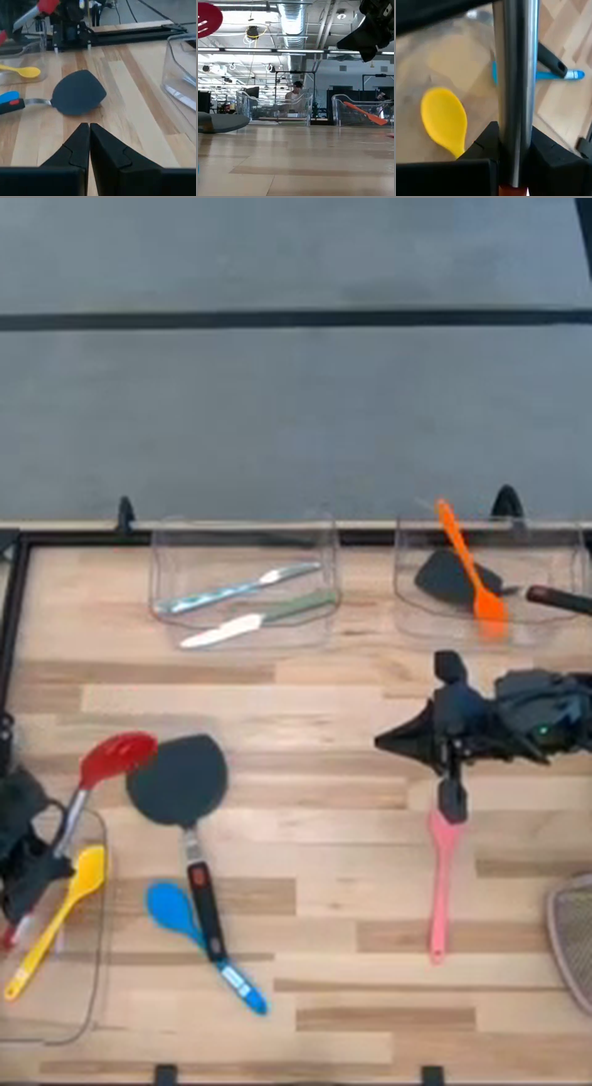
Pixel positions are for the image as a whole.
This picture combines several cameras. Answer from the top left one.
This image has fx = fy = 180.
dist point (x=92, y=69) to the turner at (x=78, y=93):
13 cm
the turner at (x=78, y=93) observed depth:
39 cm
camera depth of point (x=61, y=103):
38 cm
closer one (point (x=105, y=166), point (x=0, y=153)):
Point (x=105, y=166)
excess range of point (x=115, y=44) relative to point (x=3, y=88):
19 cm
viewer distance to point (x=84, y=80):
41 cm
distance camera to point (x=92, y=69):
50 cm
